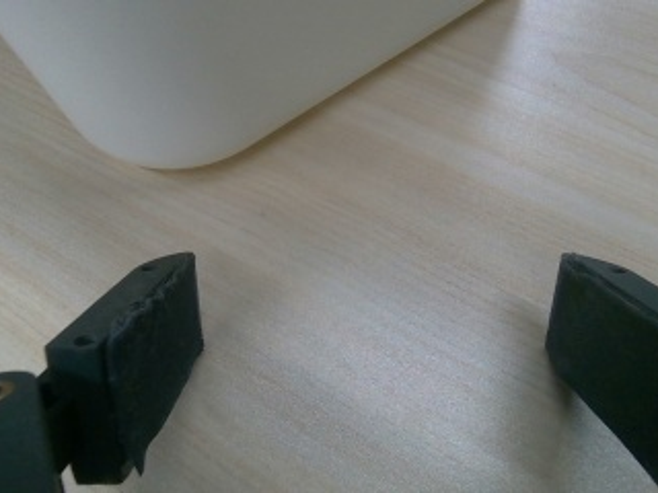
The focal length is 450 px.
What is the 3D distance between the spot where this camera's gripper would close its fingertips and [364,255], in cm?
0.5

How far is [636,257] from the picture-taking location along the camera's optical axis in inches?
4.51

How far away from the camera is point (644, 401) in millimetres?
65

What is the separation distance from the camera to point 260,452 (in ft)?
0.305

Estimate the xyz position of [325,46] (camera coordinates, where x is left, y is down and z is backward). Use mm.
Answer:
(1, -53, -117)

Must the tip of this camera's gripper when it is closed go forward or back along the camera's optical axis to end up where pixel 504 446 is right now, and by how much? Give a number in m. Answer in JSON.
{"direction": "back", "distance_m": 0.019}

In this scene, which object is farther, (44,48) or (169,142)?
(169,142)

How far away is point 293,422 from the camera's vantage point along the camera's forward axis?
0.315ft

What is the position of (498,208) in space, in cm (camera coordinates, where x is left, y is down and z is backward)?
(-4.7, -1.0, -12.2)

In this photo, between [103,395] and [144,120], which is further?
[144,120]

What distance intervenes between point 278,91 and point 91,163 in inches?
2.37

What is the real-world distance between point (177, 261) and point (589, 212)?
10.7cm

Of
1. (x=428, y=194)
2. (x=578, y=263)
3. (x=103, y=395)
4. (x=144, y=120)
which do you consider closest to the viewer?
(x=103, y=395)

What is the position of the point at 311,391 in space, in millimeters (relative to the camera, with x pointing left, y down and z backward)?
(4, 32, -99)

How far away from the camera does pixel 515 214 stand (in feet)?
0.398

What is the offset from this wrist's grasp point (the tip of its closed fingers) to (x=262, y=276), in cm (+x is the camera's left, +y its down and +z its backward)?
(2.6, 0.1, 0.0)

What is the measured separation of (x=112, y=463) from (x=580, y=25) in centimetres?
19.0

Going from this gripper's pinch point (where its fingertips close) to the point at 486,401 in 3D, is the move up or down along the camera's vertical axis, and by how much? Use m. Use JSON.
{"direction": "down", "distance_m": 0.028}

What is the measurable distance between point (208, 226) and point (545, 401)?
0.092 m

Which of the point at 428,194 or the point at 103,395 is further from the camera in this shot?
the point at 428,194

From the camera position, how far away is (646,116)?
0.453 ft

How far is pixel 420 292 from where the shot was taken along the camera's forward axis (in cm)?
11.0

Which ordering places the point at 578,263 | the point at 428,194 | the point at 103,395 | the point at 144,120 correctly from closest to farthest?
the point at 103,395
the point at 578,263
the point at 144,120
the point at 428,194

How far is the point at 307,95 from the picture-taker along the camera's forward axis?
0.126m

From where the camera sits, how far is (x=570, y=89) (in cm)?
14.4

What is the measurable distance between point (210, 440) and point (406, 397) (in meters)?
0.043

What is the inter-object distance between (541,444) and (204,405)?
7.3 centimetres
